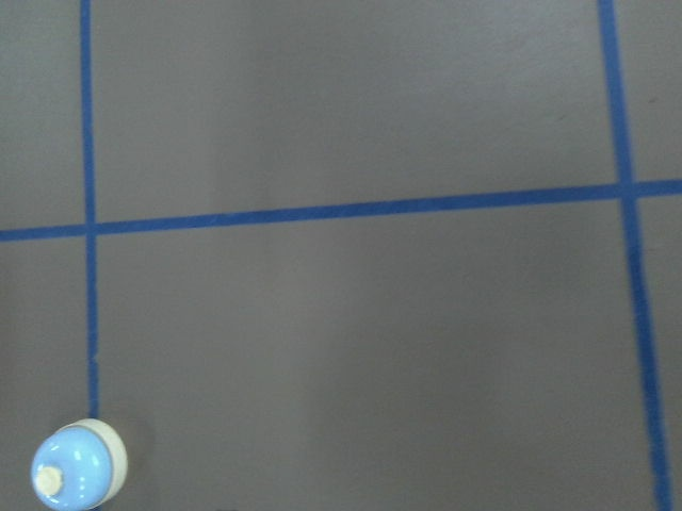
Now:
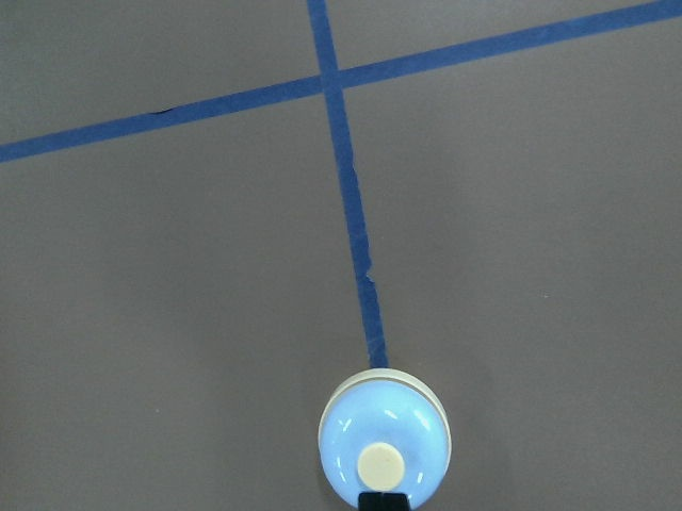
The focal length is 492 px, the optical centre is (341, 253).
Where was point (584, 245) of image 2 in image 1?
[220, 361]
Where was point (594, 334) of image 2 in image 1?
[218, 420]
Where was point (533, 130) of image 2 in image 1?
[200, 281]
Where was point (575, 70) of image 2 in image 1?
[230, 246]
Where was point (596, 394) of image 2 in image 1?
[214, 460]
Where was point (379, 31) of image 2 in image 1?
[122, 202]
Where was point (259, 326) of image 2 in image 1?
[31, 379]
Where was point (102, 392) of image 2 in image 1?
out of view
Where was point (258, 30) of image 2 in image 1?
[55, 190]
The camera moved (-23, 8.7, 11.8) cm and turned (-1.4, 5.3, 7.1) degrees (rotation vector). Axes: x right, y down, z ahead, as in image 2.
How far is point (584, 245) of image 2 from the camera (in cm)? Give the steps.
Match in image 1: (220, 361)
Lens distortion: small
With the camera's turn undone = (220, 361) rotated by (1.4, -5.3, -7.1) degrees = (185, 368)
Parallax in x = 185 - 584 = -399 px
Pixels from centre = 185 - 341 = -156 px
Depth = (focal length * move right - pixels from centre * move ahead) / parallax = (492 * (-23) - (-156) * 11.8) / (-399) = (-11316 - (-1840.8)) / (-399) = -9475.2 / (-399) = 23.7 cm
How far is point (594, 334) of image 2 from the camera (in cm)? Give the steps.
Match in image 1: (218, 420)
Lens distortion: small
With the camera's turn undone = (218, 420) rotated by (1.4, -5.3, -7.1) degrees = (191, 428)
Parallax in x = 191 - 594 = -403 px
Pixels from centre = 191 - 341 = -150 px
Depth = (focal length * move right - pixels from centre * move ahead) / parallax = (492 * (-23) - (-150) * 11.8) / (-403) = (-11316 - (-1770)) / (-403) = -9546 / (-403) = 23.7 cm
